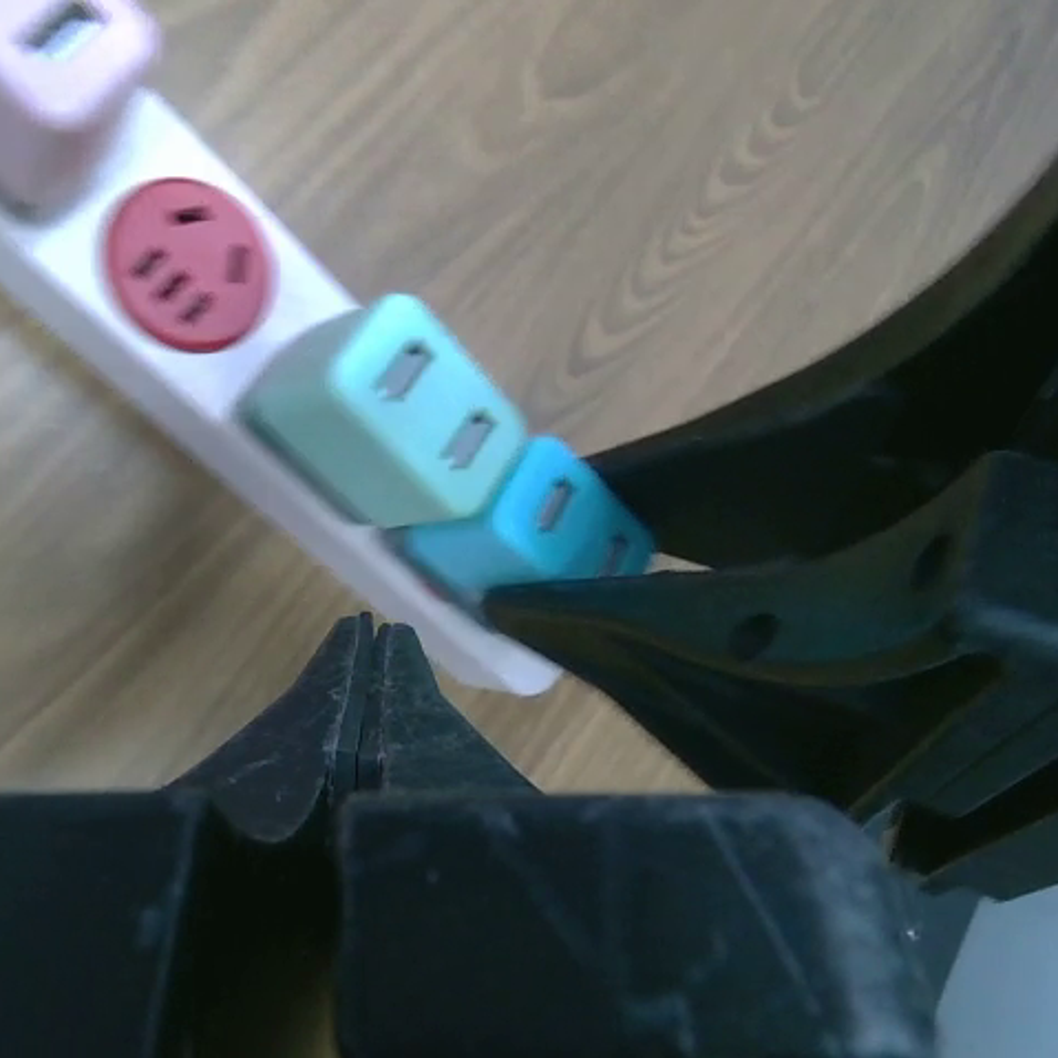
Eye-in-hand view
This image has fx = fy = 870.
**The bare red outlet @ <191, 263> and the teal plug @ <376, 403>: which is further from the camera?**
Looks like the bare red outlet.

